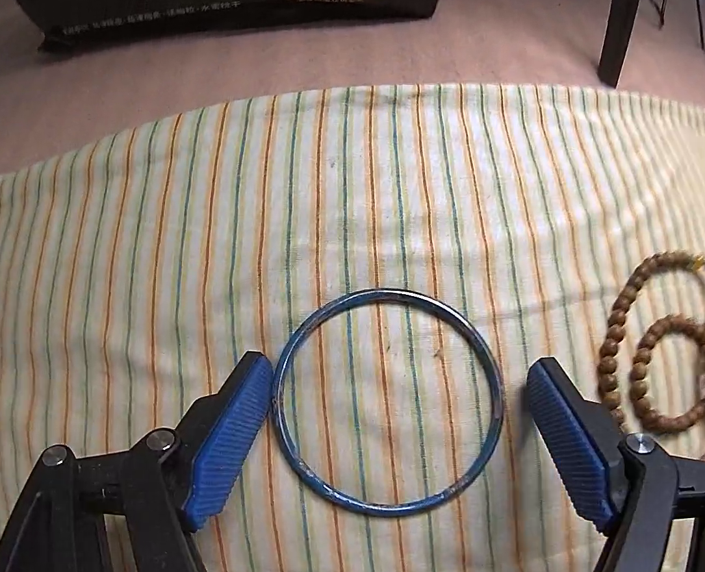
Prompt: Camera distance of the surface at (201, 363) (mm)? Just the number.
Response: 117

Prompt: Quick one: the surface at (636, 30) or the surface at (383, 289), which is farther out from the camera?
Response: surface at (636, 30)

Prompt: What's the 3D distance the surface at (242, 271) to the surface at (636, 30) (mm)? Just the number.
Response: 318

Prompt: Next, the distance between the surface at (201, 363) and the surface at (648, 392). (Unit: mm) Just the number.
Response: 158

Prompt: Is the surface at (234, 524) located more distant from the camera compared to the surface at (309, 170)? (yes/no)
Response: No

Prompt: Compute the depth of the surface at (242, 271) in camera coordinates. (Unit: mm) Just the number.
Response: 126

